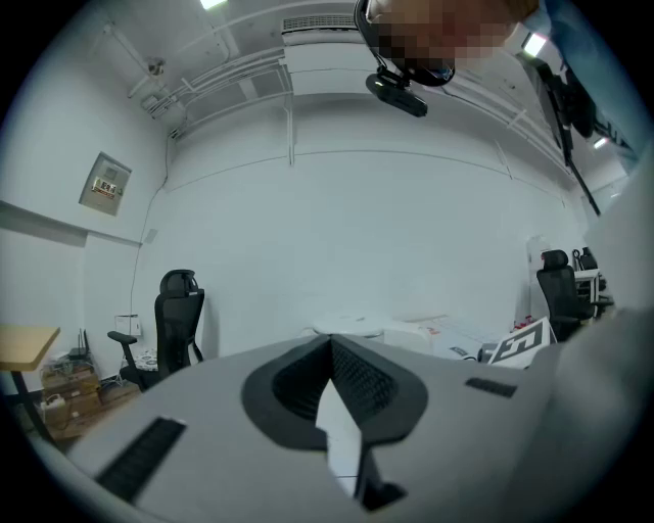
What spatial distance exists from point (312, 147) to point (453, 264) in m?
1.45

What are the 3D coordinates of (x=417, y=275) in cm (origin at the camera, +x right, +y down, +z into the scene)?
(59.9, 10.3, 94.9)

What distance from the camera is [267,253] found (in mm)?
1030

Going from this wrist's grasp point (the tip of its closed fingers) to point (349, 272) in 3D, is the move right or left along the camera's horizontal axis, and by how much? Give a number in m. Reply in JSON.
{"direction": "right", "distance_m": 0.132}

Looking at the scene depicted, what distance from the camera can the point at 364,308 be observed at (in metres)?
0.95

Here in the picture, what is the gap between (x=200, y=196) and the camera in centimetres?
114.6

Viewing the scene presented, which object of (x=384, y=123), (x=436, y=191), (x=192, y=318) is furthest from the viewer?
(x=384, y=123)

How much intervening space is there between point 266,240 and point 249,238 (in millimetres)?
137

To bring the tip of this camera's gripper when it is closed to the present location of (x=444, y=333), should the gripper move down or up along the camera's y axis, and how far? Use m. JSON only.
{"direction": "down", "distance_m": 0.297}

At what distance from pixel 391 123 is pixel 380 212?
1043 millimetres

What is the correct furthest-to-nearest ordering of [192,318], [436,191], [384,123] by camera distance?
[384,123] > [436,191] > [192,318]

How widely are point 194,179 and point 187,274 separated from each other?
1.14 meters

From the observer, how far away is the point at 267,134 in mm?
1188

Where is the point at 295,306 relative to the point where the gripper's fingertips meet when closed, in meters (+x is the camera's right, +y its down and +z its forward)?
(-0.220, 0.254, 0.862)

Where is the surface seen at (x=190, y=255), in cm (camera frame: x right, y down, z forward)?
(-118.7, -3.6, 106.9)

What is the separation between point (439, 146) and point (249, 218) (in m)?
1.83

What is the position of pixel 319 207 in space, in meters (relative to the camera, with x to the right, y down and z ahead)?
(-0.063, -0.369, 1.053)

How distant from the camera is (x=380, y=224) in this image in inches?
39.81

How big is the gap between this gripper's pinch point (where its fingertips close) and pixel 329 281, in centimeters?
87.7

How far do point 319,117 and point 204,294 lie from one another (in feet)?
6.24

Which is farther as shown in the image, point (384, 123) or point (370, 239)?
point (384, 123)

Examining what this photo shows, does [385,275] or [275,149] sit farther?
[275,149]

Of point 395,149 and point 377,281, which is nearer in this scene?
point 377,281

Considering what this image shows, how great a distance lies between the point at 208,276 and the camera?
1034 mm

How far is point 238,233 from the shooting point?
1065 millimetres

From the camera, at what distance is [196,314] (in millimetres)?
855

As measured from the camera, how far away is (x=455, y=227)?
0.97 m
